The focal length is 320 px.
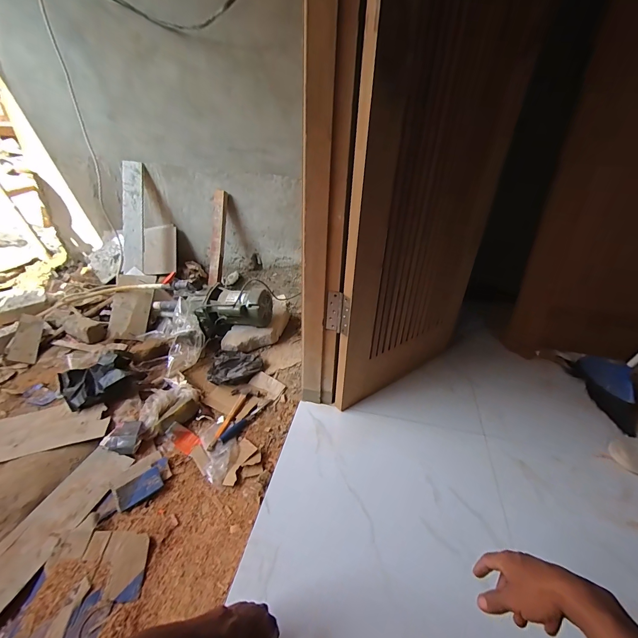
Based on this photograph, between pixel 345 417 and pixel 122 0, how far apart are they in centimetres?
176.0

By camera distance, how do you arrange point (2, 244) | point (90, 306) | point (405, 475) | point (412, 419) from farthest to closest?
point (2, 244) > point (90, 306) > point (412, 419) > point (405, 475)

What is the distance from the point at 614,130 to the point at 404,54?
91.4 centimetres

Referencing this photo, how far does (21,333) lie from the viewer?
127.9 cm

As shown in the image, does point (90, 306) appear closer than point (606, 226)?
No

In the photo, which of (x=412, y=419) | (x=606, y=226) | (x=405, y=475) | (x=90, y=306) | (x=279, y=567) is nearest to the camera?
(x=279, y=567)

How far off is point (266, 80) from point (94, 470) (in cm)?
158.8

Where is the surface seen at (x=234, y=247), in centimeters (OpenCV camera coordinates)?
(-47.1, -39.9, 179.2)

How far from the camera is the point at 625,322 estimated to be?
117.6 cm

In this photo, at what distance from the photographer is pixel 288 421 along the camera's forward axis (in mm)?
1064

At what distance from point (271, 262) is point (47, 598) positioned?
1.495 metres

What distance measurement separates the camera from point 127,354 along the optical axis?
44.22 inches

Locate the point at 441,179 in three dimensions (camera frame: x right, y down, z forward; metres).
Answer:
(0.316, -0.360, 0.828)

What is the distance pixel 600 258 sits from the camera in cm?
117.3

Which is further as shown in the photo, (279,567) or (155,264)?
(155,264)

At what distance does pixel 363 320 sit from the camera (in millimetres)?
921

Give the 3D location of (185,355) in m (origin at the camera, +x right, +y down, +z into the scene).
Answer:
(-0.517, 0.142, 1.245)

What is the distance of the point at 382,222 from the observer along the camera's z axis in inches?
30.70

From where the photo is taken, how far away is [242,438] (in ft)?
3.237

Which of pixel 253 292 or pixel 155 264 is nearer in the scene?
pixel 253 292

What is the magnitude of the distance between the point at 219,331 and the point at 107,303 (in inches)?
26.66

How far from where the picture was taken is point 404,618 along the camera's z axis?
630mm

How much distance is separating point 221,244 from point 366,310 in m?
1.022
